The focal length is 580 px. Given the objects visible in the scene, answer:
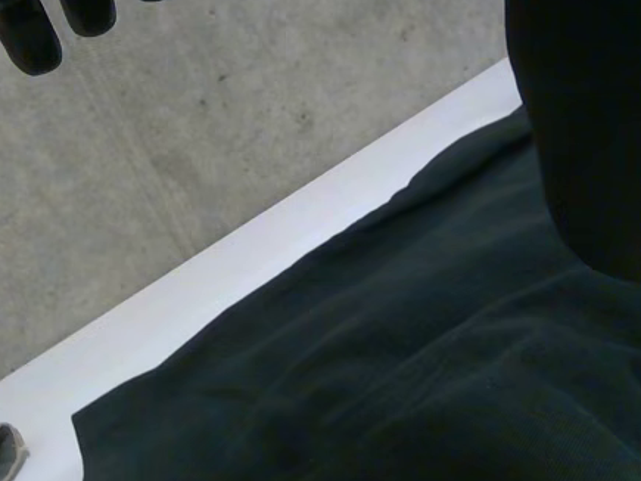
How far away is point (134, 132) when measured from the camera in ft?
2.071

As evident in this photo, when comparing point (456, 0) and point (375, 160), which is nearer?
point (375, 160)

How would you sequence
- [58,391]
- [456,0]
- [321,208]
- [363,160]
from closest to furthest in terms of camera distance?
[58,391]
[321,208]
[363,160]
[456,0]

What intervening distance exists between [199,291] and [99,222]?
0.167 m

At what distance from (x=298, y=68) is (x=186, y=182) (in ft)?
0.685

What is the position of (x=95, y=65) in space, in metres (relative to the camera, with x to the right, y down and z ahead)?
(-0.247, -0.191, 0.602)

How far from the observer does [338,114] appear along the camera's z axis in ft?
2.509

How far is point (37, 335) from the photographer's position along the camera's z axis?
59.7 cm

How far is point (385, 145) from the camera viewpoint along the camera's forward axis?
741mm

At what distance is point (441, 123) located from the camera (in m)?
0.708

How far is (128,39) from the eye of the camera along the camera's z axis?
24.33 inches

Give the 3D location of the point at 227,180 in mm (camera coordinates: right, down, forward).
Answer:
(-113, -73, 693)

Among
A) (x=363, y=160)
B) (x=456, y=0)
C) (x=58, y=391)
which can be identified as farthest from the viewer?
(x=456, y=0)

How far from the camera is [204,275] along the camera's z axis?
588 mm

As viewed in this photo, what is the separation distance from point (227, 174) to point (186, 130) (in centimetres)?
7.3

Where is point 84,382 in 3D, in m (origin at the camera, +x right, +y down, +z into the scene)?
(-0.192, 0.116, 0.462)

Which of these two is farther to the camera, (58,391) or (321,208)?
(321,208)

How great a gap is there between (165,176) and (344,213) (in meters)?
0.229

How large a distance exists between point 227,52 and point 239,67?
0.023 metres

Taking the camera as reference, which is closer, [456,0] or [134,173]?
[134,173]

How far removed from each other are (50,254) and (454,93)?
0.583 m

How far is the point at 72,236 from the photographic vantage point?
607 millimetres

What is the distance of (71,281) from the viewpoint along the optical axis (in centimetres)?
61.0
